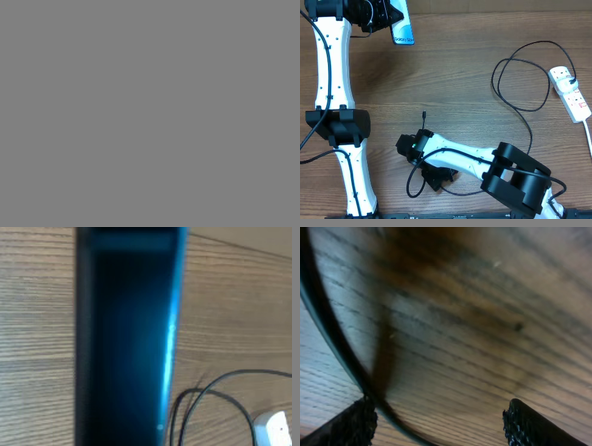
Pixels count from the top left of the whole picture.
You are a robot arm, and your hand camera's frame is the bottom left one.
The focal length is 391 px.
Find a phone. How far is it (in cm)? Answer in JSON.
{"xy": [127, 340], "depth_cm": 4.8}
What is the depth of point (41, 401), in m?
0.375
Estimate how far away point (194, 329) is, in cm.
52.0
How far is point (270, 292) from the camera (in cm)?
64.7
